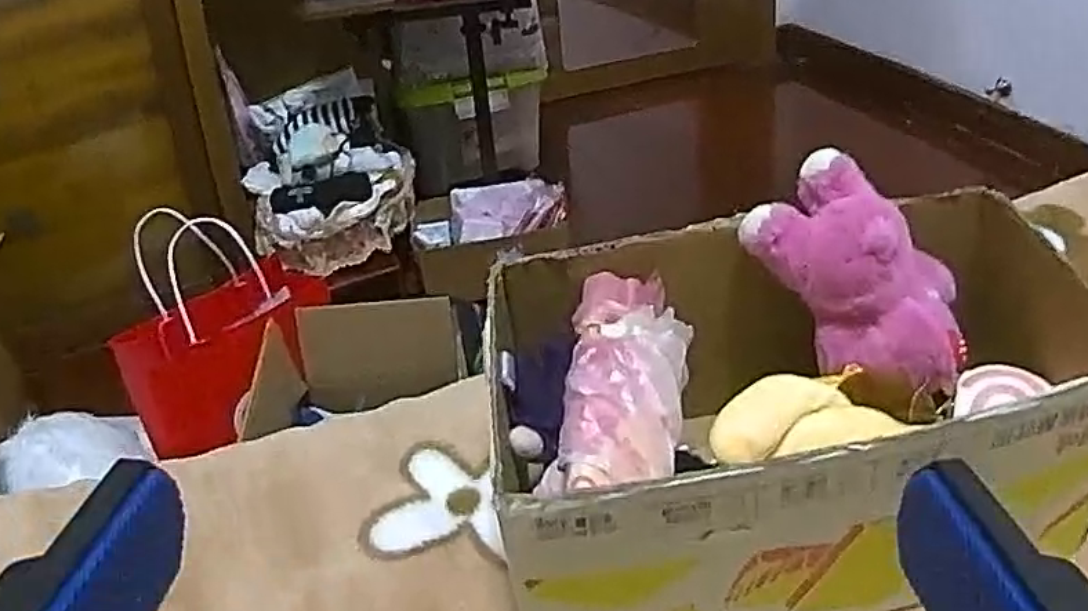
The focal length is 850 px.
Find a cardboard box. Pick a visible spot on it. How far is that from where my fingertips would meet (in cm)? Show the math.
Where the fingertips would meet: pixel (539, 445), depth ≈ 13.1 cm
Cardboard box: pixel (365, 357), depth ≈ 85.3 cm
Ahead = object depth - fingertip depth = 85.3 - 13.1 = 72.2 cm
Right of the fingertips ≈ -18.0 cm
Down from the fingertips ≈ 10.3 cm
Distance = sqrt(ahead^2 + right^2 + down^2) = sqrt(72.2^2 + (-18.0)^2 + 10.3^2) = 75.1 cm
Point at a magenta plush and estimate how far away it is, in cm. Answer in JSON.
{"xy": [880, 295], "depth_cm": 32.7}
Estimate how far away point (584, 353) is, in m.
0.313
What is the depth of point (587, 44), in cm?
210.7
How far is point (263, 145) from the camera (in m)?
1.299
